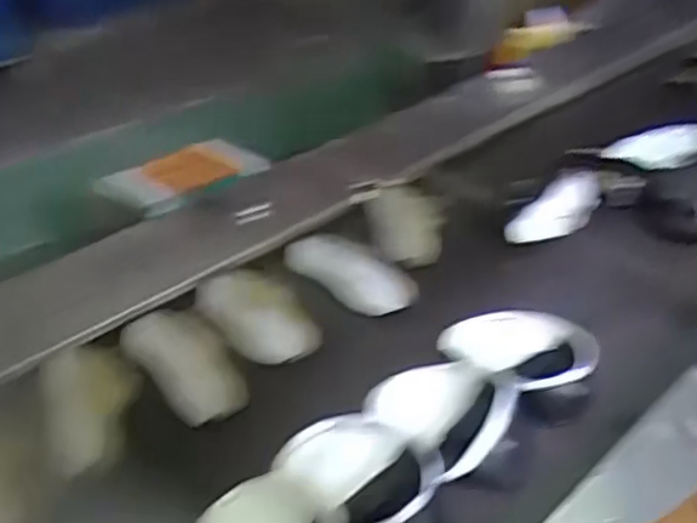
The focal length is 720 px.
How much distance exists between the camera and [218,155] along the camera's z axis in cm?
181.1

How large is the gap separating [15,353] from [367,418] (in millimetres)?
621

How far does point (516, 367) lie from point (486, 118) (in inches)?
37.82

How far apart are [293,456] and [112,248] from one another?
0.534m

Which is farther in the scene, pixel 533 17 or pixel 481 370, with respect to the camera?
pixel 533 17

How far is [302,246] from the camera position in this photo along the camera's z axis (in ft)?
4.151

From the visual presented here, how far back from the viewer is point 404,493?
2.907 feet

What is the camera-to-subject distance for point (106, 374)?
106.1 centimetres

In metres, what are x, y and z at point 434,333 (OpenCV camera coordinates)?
(0.137, 0.114, 1.157)

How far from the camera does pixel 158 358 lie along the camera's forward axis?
109.9 centimetres

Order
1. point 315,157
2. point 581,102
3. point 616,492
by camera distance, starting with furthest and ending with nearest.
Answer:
point 581,102 > point 315,157 > point 616,492

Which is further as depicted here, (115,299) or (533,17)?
(533,17)

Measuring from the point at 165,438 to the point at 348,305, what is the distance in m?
0.425

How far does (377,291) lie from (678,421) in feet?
1.551

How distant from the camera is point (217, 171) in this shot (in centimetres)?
191.7

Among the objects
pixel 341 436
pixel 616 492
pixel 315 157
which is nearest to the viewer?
pixel 616 492

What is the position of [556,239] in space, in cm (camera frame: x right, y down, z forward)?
(37.7, -4.0, 132.5)

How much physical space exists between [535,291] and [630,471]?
379 mm

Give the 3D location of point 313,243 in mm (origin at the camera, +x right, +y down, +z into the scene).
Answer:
(-62, -32, 1269)

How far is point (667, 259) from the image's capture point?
1.308 metres

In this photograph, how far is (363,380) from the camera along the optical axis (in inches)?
43.42

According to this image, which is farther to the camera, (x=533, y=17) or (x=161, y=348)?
(x=533, y=17)

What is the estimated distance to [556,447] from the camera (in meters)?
1.024
